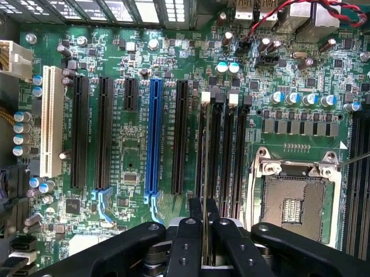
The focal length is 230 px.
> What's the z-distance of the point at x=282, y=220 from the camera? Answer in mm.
186 mm
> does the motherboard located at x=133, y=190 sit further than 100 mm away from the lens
yep
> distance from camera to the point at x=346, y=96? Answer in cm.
18.2 cm
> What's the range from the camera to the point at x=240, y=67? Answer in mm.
184 mm
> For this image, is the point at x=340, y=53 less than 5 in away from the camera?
nope
